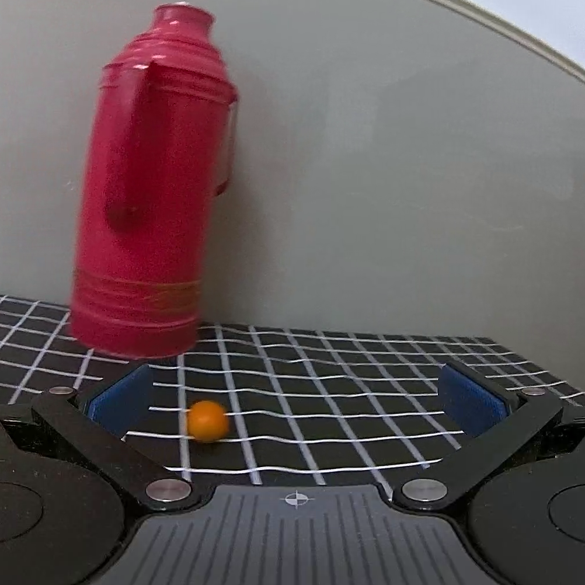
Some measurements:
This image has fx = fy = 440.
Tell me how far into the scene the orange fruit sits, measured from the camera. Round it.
28 cm.
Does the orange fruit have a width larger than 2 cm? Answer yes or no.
Yes.
